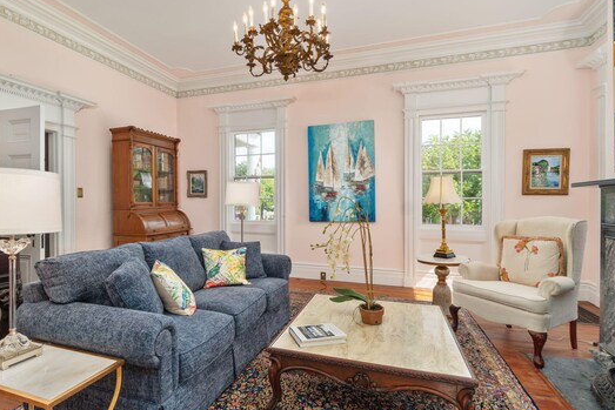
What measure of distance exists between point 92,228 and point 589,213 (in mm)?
5847

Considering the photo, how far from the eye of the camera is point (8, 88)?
290 centimetres

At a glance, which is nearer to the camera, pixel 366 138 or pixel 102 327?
pixel 102 327

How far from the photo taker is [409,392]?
2.14 meters

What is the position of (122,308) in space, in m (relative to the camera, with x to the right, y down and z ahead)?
(-1.00, 0.56, 1.74)

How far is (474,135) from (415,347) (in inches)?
134

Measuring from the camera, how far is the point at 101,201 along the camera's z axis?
4065mm

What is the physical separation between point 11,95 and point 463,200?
5.14m

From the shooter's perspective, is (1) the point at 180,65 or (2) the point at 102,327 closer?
(2) the point at 102,327

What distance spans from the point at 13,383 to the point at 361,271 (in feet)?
13.1

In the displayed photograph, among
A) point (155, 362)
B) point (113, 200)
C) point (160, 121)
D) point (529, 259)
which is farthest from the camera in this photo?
point (160, 121)

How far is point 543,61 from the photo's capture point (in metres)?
4.16

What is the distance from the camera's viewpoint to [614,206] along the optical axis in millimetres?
2296

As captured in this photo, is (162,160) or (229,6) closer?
(229,6)

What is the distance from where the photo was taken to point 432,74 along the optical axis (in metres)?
4.48

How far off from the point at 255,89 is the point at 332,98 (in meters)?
1.21

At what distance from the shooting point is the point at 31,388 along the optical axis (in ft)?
3.88

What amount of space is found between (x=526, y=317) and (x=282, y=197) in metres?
3.21

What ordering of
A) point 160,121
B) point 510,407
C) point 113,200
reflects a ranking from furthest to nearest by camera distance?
1. point 160,121
2. point 113,200
3. point 510,407

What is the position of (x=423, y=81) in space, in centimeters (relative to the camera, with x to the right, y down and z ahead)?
(147, -159, 442)

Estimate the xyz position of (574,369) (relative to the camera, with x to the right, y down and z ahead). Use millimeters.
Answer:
(1840, 1142, 2526)

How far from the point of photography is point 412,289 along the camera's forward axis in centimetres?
448

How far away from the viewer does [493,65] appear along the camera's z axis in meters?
4.31
